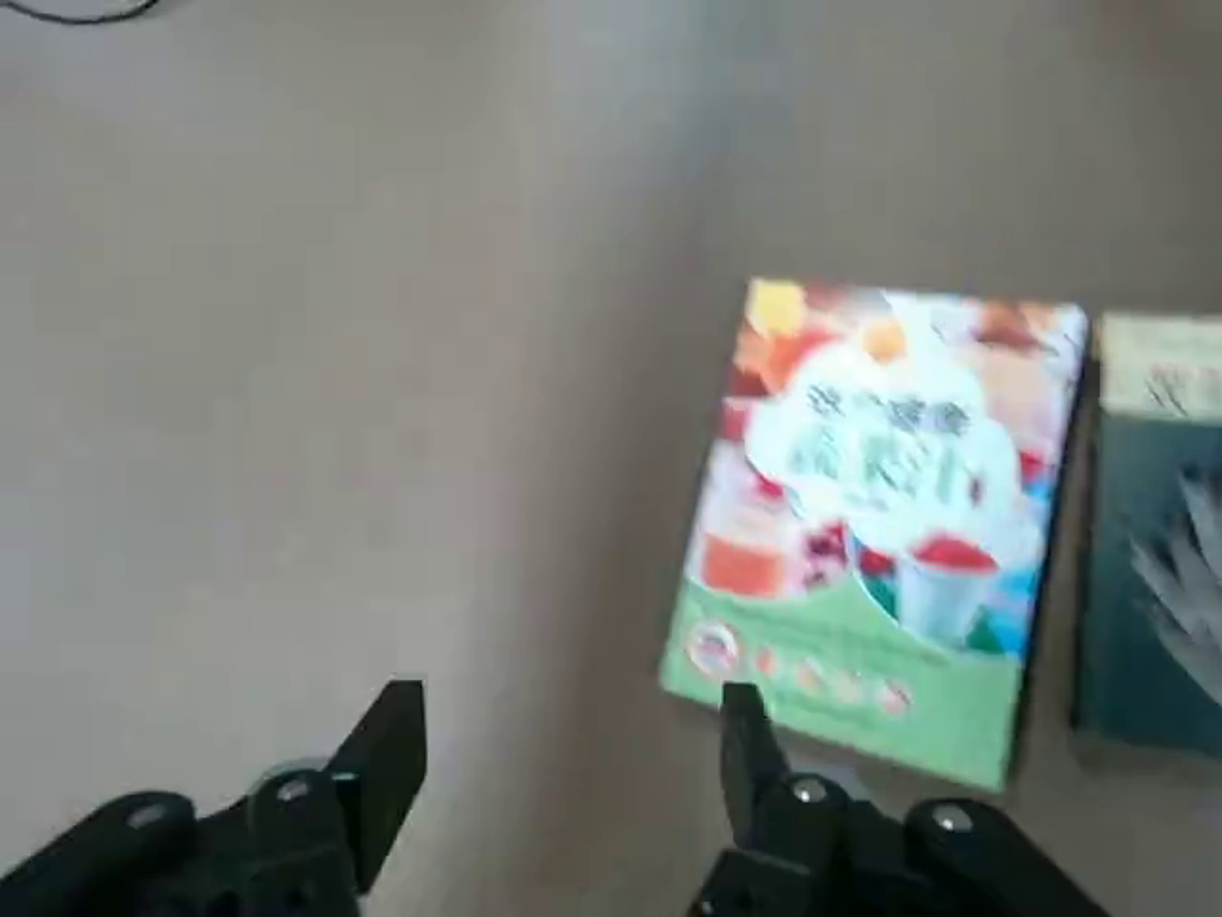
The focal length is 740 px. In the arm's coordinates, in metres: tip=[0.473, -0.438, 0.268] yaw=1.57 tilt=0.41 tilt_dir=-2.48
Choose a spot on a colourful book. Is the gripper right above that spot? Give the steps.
Colourful book: at (863, 568)
Spot straight below the gripper: (730, 651)
Error right in the picture ~ 0.071 m
Error up in the picture ~ 0.043 m
Picture right, in the arm's axes = (cos(yaw), sin(yaw)) = (cos(1.57), sin(1.57)) = (0.001, 1.000)
Picture up, in the arm's axes = (-sin(yaw), cos(yaw)) = (-1.000, 0.001)
Move = error right * picture right + error up * picture up = 0.071 * (0.001, 1.000) + 0.043 * (-1.000, 0.001) = (-0.043, 0.071) m
Goal = tip + move = (0.473, -0.438) + (-0.043, 0.071) = (0.430, -0.367) m
Length of the move = sqrt((-0.043)**2 + 0.071**2) = 0.083 m
Lined up (within 0.02 m)? 0.083 >= 0.02, so no
